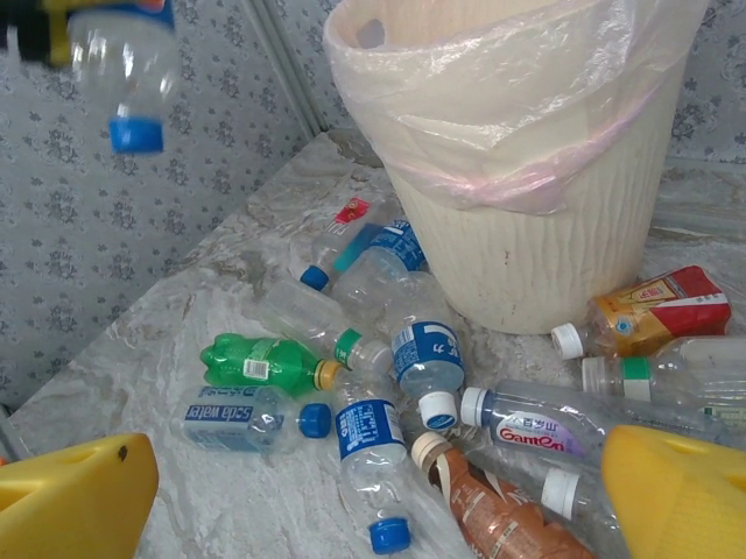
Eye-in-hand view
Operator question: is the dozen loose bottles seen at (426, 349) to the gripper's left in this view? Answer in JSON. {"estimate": false}
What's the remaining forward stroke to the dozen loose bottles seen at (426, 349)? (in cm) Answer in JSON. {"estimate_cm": 27.0}
